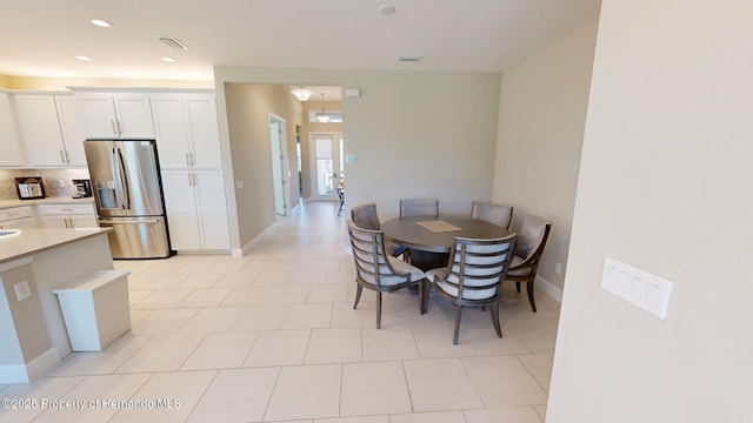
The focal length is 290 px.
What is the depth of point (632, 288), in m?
0.836
